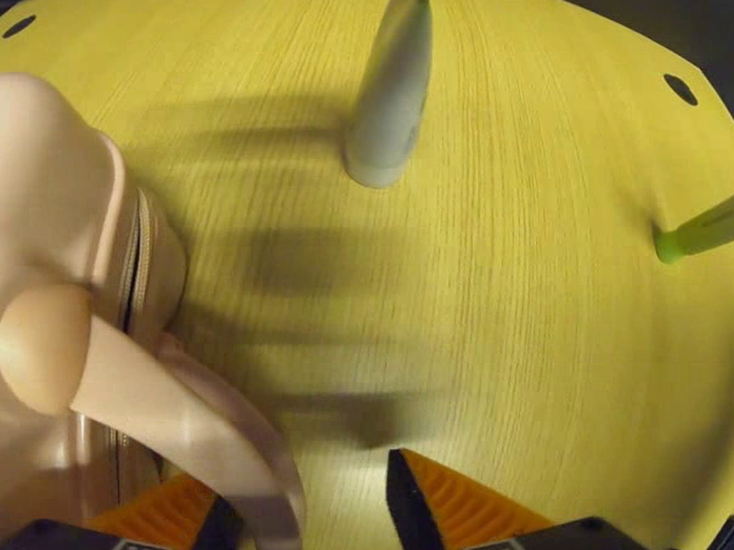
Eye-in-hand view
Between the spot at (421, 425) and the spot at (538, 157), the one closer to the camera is the spot at (421, 425).
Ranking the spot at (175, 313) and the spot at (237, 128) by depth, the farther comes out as the spot at (237, 128).
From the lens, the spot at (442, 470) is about 12.6 cm away.
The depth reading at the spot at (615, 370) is 20.2 cm.
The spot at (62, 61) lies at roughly 22.9 cm from the camera.
